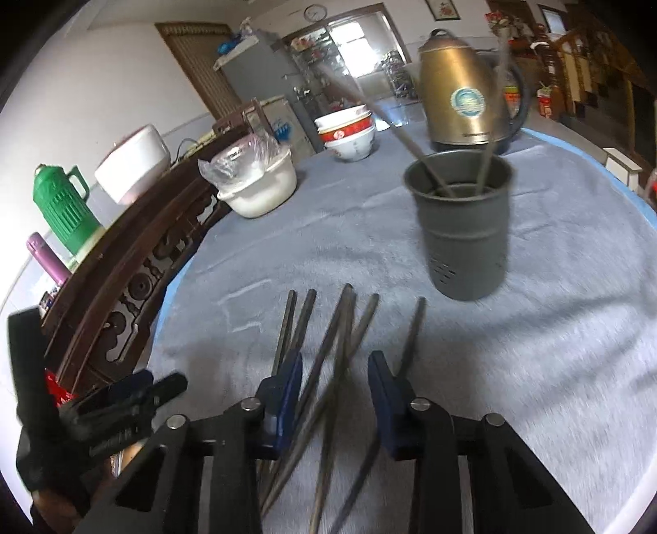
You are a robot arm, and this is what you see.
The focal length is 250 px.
the camera and the surface at column 508, row 169 less than 8 centimetres apart?

No

If I'm looking through this camera, how far away is the surface at column 365, row 356? Report lengths in centimetres.

About 19.6 centimetres

Find which of the surface at column 327, row 341 and the surface at column 155, row 258 lies farther from the camera.

The surface at column 155, row 258

The surface at column 475, row 371: more than 10 centimetres from the lens or not?

Yes

What distance separates the surface at column 540, row 272 from the camera? Report lengths in centimetres.

About 16.9 centimetres

How far away from the viewer does the surface at column 543, row 256 sit? Report lengths in centimetres.

About 17.6 centimetres

